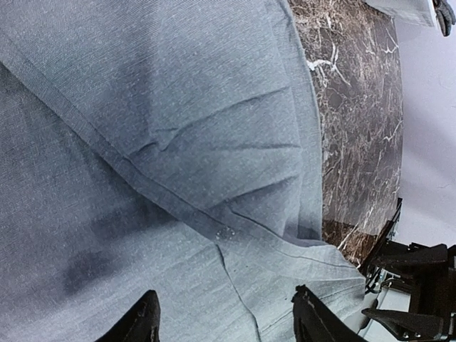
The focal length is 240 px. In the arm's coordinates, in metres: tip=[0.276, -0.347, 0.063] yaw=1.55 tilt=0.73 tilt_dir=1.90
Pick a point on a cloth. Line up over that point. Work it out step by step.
Cloth: pixel (160, 139)
Going straight down, the gripper lands at: (175, 261)
Gap right in the picture ≈ -0.006 m
Gap up in the picture ≈ 0.066 m
Picture right, in the arm's axes = (cos(yaw), sin(yaw)) = (cos(1.55), sin(1.55)) = (0.021, 1.000)
Picture up, in the arm's axes = (-sin(yaw), cos(yaw)) = (-1.000, 0.021)
Move = gap right × picture right + gap up × picture up = -0.006 × (0.021, 1.000) + 0.066 × (-1.000, 0.021) = (-0.066, -0.005) m
Target = tip + move = (0.276, -0.347) + (-0.066, -0.005) = (0.210, -0.352) m
Distance to move = √((-0.066)² + (-0.005)²) = 0.066 m
Lined up before the move (within 0.02 m)? 0.066 ≥ 0.02, so no
